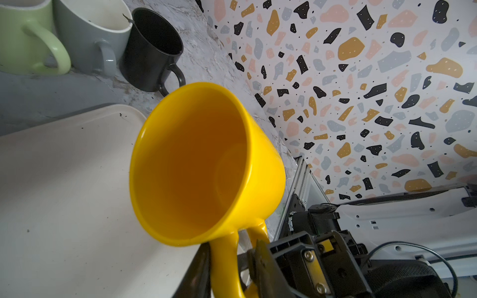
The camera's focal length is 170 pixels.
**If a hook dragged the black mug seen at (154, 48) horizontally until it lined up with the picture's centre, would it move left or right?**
Right.

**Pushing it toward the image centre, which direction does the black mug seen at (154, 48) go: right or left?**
Right.

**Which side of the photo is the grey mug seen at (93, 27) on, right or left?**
Left.

